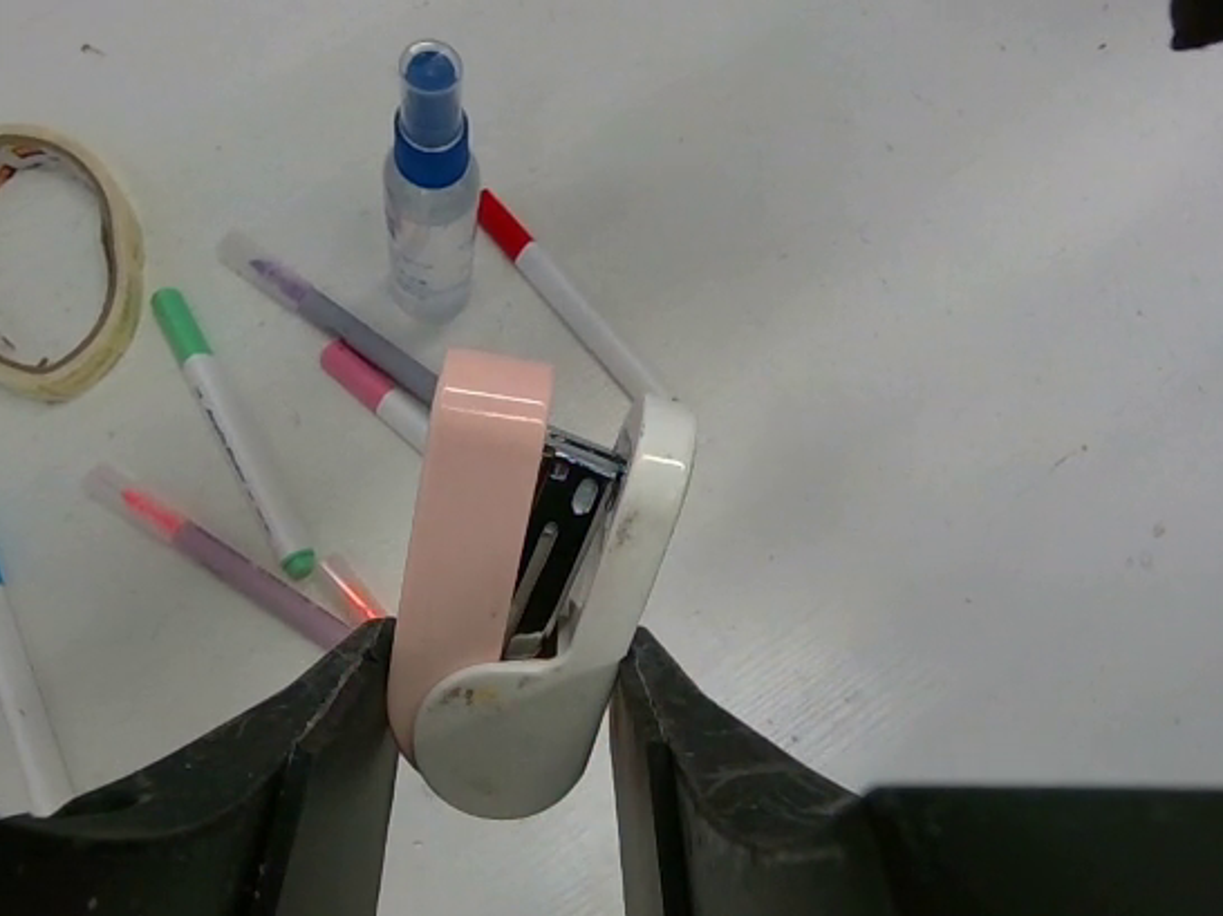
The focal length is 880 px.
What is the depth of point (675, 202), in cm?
37.8
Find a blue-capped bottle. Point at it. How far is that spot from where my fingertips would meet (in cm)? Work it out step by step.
Where the fingertips would meet: at (506, 645), depth ≈ 14.9 cm
Blue-capped bottle: at (433, 178), depth ≈ 26.5 cm
Forward = object depth − fingertip depth = 26.5 − 14.9 = 11.6 cm
Right of the fingertips ≈ -2.6 cm
Down from the fingertips ≈ -12.8 cm
Distance = √(forward² + right² + down²) = √(11.6² + (-2.6)² + (-12.8)²) = 17.5 cm
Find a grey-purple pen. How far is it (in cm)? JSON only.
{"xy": [110, 487], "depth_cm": 32.8}
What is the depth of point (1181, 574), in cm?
37.8
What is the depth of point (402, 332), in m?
0.355
